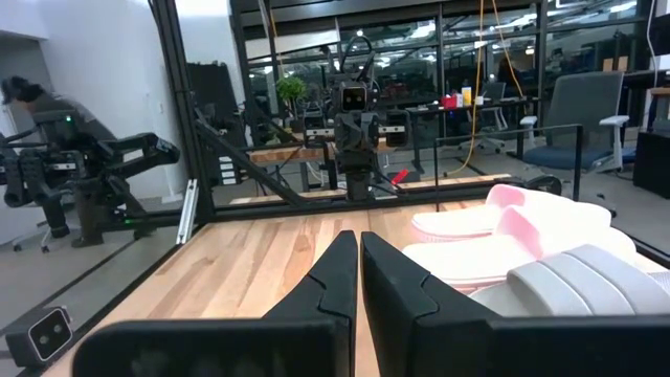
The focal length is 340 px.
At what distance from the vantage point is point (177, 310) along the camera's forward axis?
1.482ft

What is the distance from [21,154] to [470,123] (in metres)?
4.61

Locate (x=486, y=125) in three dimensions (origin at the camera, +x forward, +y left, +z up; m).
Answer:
(4.589, -2.069, 0.808)

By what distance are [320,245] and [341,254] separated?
532mm

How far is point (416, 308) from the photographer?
0.201ft

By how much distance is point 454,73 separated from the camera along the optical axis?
459.9 centimetres

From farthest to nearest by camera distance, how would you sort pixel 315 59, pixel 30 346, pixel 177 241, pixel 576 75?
pixel 315 59
pixel 576 75
pixel 177 241
pixel 30 346

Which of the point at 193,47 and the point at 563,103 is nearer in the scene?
the point at 563,103

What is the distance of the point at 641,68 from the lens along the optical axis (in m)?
3.33

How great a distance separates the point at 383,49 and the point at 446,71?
923 millimetres

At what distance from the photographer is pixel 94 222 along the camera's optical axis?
788 millimetres

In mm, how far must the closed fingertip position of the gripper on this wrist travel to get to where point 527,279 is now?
231

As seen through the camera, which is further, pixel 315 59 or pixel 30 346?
pixel 315 59

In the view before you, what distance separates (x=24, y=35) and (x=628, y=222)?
591.0 centimetres

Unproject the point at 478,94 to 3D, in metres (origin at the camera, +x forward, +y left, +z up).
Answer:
(4.393, -1.887, 1.166)

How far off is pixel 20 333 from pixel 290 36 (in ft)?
16.83

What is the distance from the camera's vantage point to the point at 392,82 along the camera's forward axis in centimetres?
485.7

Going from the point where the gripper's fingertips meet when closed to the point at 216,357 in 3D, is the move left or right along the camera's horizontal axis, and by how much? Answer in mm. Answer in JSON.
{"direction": "left", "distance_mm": 22}

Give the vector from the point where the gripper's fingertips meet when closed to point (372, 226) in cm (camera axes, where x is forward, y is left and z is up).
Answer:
(55.6, -6.6, -6.3)

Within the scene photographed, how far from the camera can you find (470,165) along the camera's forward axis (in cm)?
424.6

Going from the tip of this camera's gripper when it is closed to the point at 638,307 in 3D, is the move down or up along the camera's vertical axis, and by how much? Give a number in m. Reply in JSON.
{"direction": "down", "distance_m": 0.064}

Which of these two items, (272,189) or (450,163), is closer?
(272,189)

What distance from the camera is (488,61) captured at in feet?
14.61

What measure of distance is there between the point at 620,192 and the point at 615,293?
3480 mm

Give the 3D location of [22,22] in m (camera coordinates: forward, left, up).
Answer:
(3.674, 3.366, 1.759)

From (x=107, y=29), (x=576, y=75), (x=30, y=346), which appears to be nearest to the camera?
(x=30, y=346)

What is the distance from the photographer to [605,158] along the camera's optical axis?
242.7 centimetres
